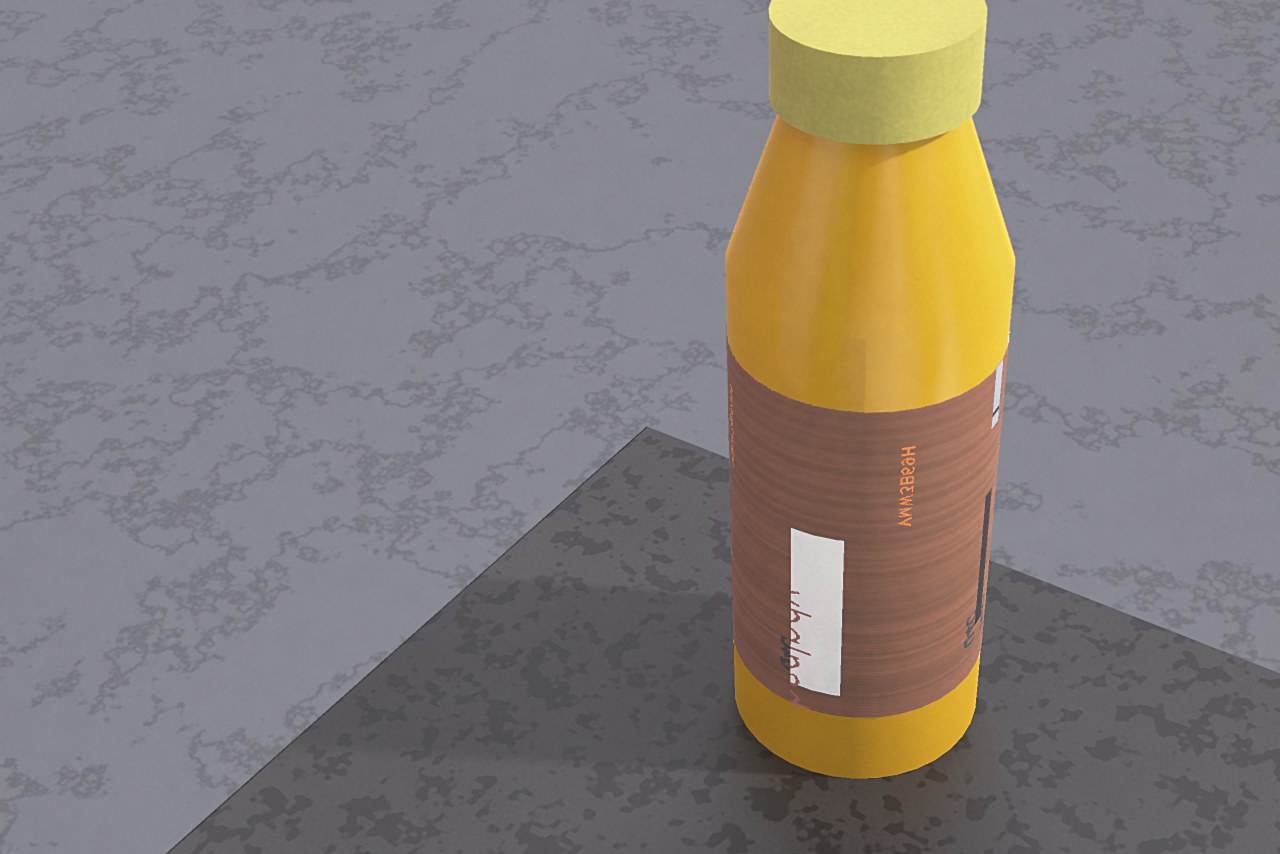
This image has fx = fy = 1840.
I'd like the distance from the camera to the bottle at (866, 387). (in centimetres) 26.6
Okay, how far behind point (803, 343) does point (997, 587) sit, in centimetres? 8.8
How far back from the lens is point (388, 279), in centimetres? 209.1
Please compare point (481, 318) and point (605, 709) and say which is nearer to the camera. point (605, 709)
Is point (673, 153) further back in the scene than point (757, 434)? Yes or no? yes
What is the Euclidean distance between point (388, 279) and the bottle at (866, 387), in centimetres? 185.9
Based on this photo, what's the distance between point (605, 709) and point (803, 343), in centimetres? 9.7
